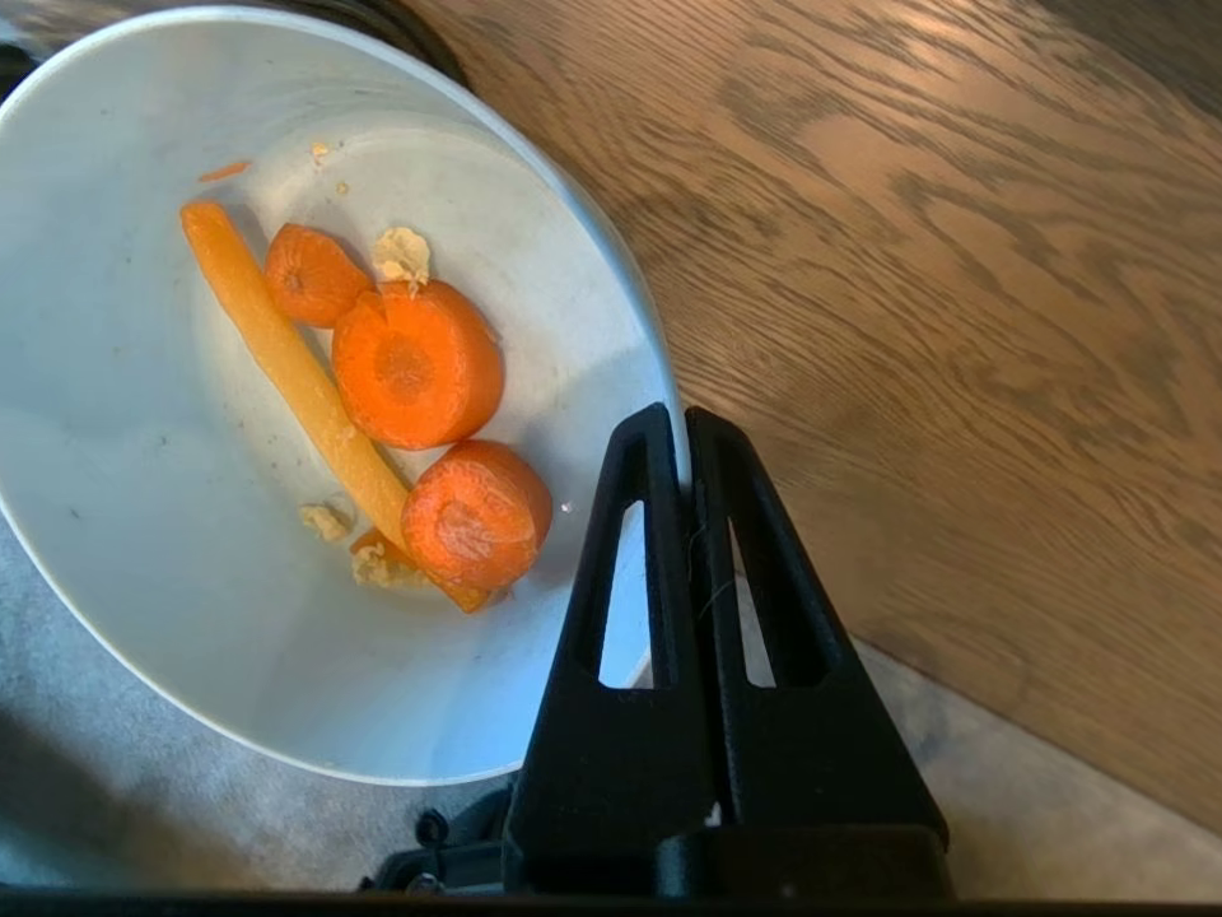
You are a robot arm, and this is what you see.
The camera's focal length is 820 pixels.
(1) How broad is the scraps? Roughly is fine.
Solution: About 3 cm.
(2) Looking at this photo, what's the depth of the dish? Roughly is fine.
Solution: About 15 cm.
